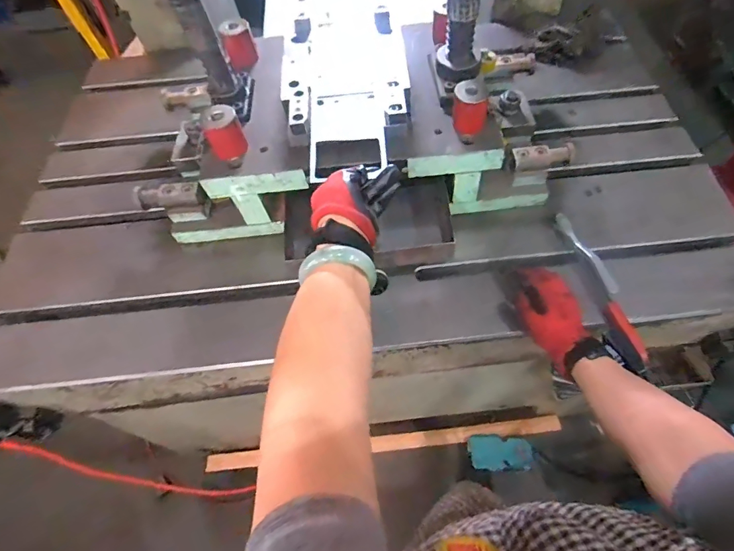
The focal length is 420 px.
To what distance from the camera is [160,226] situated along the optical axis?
2.396 ft

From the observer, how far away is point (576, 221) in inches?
27.16

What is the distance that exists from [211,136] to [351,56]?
0.242 meters

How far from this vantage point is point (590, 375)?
46.9 cm

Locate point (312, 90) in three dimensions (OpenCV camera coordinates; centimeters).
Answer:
(-7.6, -26.3, 60.7)

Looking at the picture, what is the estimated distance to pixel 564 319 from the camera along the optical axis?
0.539 m

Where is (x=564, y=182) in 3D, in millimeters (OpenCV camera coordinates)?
(335, -157, 680)

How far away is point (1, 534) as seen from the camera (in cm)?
159.5

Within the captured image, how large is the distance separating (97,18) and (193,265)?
77.5 cm

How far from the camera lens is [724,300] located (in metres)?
0.600

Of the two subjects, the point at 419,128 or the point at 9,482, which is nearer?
the point at 419,128

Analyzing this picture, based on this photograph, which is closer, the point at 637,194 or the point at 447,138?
the point at 447,138

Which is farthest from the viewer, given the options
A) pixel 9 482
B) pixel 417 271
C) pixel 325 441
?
pixel 9 482

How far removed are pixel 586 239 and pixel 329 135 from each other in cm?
46.6

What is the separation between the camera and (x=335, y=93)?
1.989 ft

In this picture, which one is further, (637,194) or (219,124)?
(637,194)

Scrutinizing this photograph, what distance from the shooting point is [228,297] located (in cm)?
67.0

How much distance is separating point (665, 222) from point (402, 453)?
2.921 ft

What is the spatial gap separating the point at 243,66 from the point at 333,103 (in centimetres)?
22.5

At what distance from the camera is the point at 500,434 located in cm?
125.7

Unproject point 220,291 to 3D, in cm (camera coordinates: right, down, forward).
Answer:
(-22.4, 2.5, 67.7)

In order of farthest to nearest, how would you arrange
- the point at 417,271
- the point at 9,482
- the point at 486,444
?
the point at 9,482
the point at 486,444
the point at 417,271

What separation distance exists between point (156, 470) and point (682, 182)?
4.284 feet
